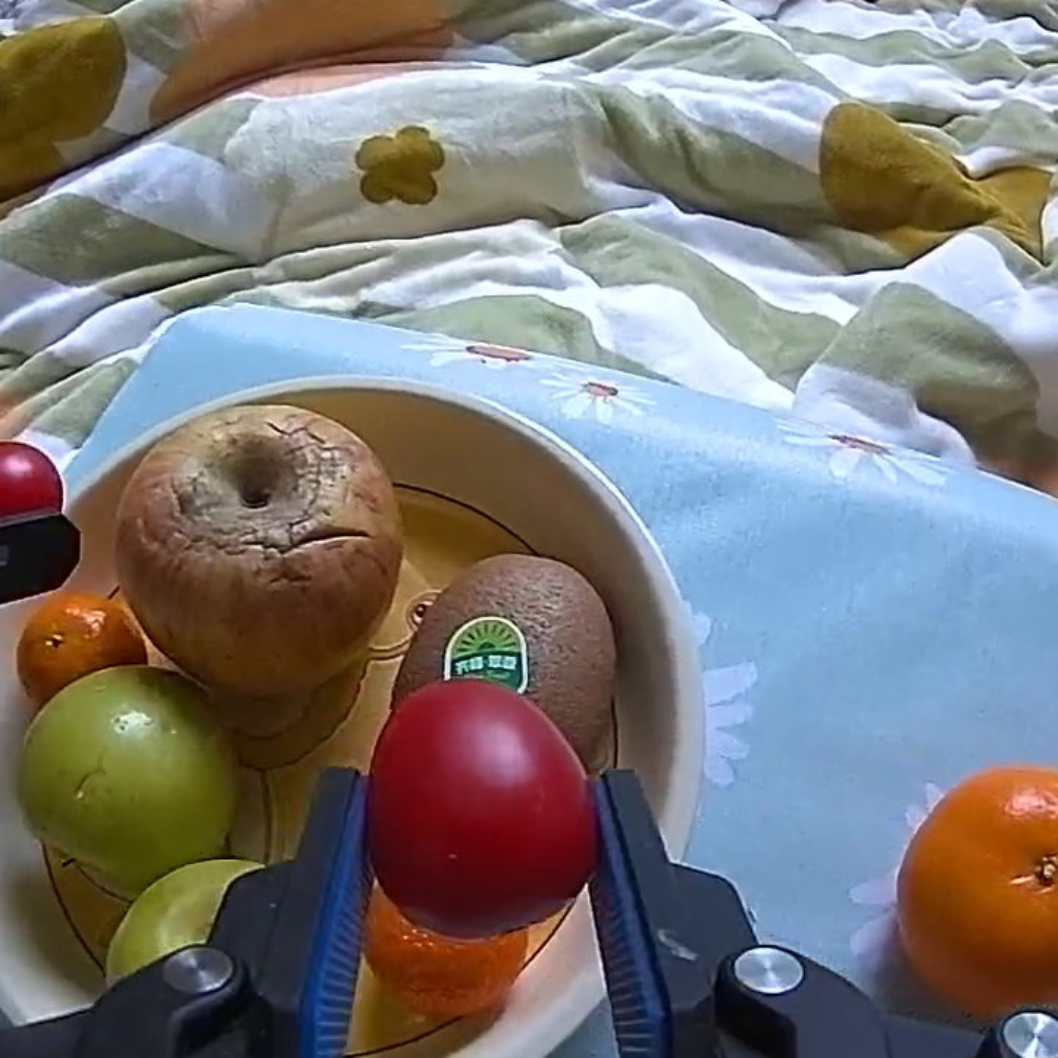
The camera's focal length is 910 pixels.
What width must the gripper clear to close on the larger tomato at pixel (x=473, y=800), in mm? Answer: 28 millimeters
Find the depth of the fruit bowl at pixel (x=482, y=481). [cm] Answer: 25 centimeters
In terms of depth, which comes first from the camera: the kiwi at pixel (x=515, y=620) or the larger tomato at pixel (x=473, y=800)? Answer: the larger tomato
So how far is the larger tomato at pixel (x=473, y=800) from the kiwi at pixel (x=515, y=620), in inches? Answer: 4 inches
